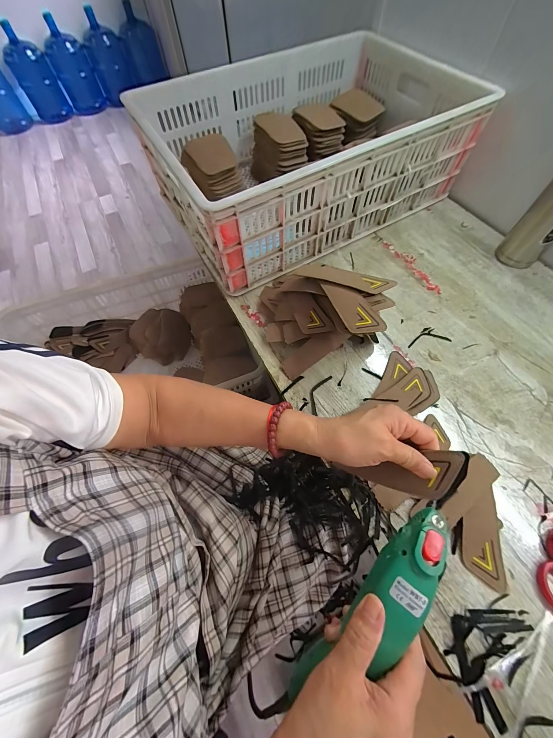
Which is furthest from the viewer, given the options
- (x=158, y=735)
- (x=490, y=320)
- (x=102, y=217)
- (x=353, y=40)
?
(x=102, y=217)

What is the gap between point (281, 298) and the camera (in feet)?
1.60

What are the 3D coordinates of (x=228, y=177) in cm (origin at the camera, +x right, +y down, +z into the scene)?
(-10.7, -42.9, 60.0)

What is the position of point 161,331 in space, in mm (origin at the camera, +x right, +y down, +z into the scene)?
(-354, -115, 822)

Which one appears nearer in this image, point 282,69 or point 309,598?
point 309,598

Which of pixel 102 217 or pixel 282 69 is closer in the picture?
pixel 282 69

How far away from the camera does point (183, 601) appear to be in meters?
0.23

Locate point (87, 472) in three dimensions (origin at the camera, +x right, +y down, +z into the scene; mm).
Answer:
(-136, 74, 192)

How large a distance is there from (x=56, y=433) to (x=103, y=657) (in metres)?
0.13

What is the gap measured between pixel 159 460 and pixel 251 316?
0.29 meters

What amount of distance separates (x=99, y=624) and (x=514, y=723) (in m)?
0.42

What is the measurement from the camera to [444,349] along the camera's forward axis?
0.47 m

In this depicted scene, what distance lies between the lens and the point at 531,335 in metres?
0.48

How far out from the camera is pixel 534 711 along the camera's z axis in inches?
10.67

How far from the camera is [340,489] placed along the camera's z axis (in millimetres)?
369

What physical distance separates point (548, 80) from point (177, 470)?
1.16 m

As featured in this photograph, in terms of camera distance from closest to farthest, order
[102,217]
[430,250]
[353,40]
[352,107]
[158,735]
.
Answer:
1. [158,735]
2. [430,250]
3. [353,40]
4. [352,107]
5. [102,217]

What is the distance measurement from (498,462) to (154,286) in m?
0.91

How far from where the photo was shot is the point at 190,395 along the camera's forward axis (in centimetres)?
28.6

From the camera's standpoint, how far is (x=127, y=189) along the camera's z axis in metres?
2.01

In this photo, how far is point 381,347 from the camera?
0.48 metres

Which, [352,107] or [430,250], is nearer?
[430,250]

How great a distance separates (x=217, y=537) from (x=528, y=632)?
362 millimetres
